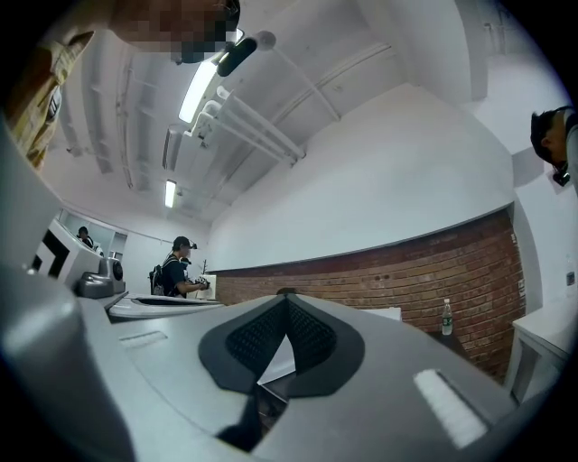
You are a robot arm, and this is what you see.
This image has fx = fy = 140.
Query: Depth reading at the surface at (322, 291)? (in feet) Use a full sentence.
Result: By my estimate, the surface at (322, 291) is 4.0 ft from the camera.
Query: Which is farther away in this picture, the surface at (215, 167) or the surface at (276, 138)? Use a full sentence.
Result: Out of the surface at (215, 167) and the surface at (276, 138), the one further from the camera is the surface at (215, 167).
Query: Camera-to-surface at (219, 111) range? (in feet) Use a full sentence.
Result: The surface at (219, 111) is at a depth of 3.7 ft.
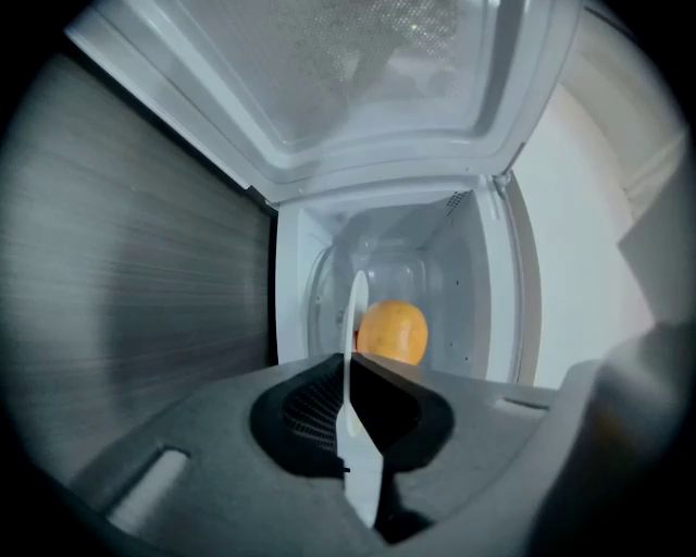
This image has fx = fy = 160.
Query: Depth reading at the surface at (382, 305)? (in feet) Use a full sentence.
Result: By my estimate, the surface at (382, 305) is 0.4 ft from the camera.
Query: Which is farther away in this picture, the surface at (330, 230) or the surface at (204, 360)? Use a full sentence.
Result: Out of the surface at (330, 230) and the surface at (204, 360), the one further from the camera is the surface at (330, 230).
Query: Camera-to-surface at (392, 326) range? (in feet) Use a full sentence.
Result: The surface at (392, 326) is at a depth of 0.4 ft.
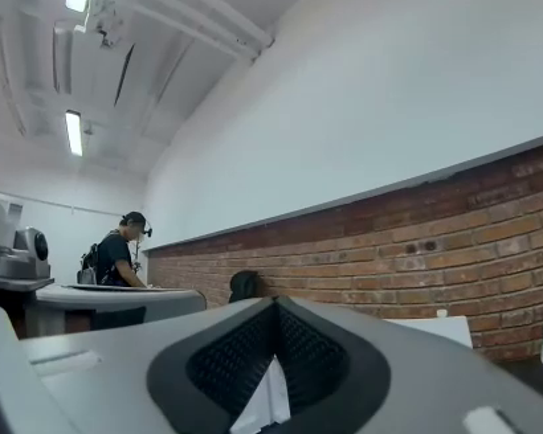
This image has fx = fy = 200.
Query: Depth reading at the surface at (437, 196)? (in feet) Use a full sentence.
Result: By my estimate, the surface at (437, 196) is 2.0 ft from the camera.
Query: Which is farther away in this picture, the surface at (288, 78) or the surface at (190, 217)? Use a full sentence.
Result: Out of the surface at (288, 78) and the surface at (190, 217), the one further from the camera is the surface at (190, 217).
Query: Camera-to-surface at (200, 94) range? (in feet) Use a full sentence.
Result: The surface at (200, 94) is at a depth of 7.0 ft.
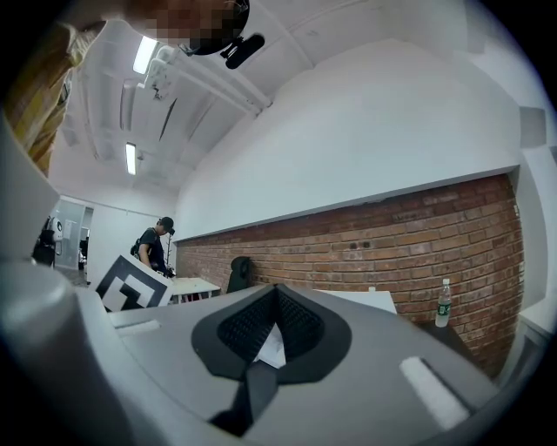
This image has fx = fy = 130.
Query: Depth reading at the surface at (206, 159)? (in feet) Use a full sentence.
Result: By my estimate, the surface at (206, 159) is 7.6 ft from the camera.
Query: Which is farther away in this picture, the surface at (238, 139) or the surface at (171, 253)? Use a full sentence.
Result: Out of the surface at (238, 139) and the surface at (171, 253), the one further from the camera is the surface at (171, 253).
Query: Camera-to-surface at (305, 266) range? (in feet) Use a full sentence.
Result: The surface at (305, 266) is at a depth of 2.8 ft.
